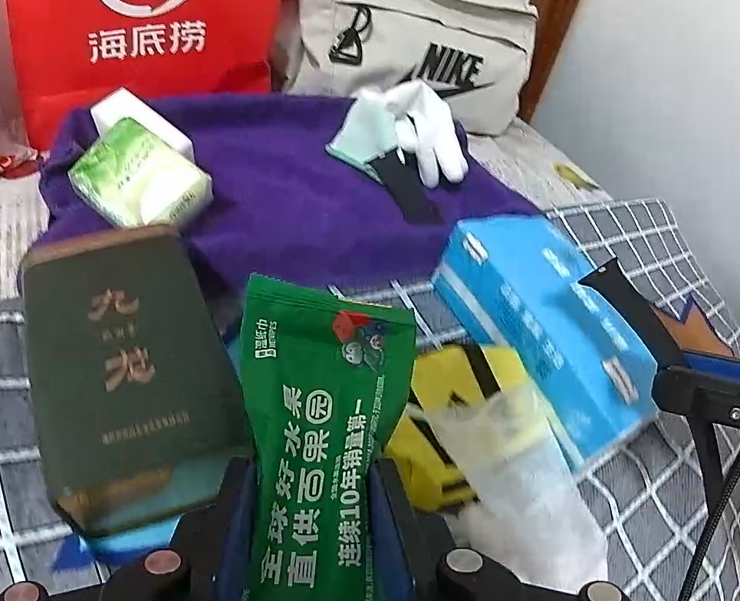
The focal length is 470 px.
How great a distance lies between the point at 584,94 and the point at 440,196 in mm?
488

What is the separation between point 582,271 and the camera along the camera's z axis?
28.1cm

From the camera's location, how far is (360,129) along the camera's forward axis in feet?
1.267

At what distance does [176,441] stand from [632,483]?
0.264 m

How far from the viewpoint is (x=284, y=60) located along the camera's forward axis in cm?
42.1

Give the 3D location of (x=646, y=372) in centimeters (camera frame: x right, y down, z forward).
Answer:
(16.0, 3.6, 23.5)

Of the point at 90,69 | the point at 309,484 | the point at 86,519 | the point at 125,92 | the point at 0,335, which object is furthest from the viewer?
the point at 90,69

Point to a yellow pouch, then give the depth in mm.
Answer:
(452, 403), 233 mm

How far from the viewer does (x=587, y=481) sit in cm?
24.1

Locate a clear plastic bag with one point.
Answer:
(518, 472)

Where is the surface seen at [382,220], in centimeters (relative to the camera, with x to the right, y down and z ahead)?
(1.0, -5.9, 34.7)

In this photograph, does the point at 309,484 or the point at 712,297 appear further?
the point at 712,297

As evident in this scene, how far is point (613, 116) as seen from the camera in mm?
652

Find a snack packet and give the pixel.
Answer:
(326,434)

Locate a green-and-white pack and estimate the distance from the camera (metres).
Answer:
[138,181], 0.230 metres

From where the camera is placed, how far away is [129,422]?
5.44 inches

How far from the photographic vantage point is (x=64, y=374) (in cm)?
14.2

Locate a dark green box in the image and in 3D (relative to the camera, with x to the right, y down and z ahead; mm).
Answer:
(126, 372), at (-86, 24, 149)

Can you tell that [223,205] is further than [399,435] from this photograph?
Yes

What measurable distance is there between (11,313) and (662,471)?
0.411 meters

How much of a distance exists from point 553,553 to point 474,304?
6.00 inches

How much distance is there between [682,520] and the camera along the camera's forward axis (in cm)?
23.5
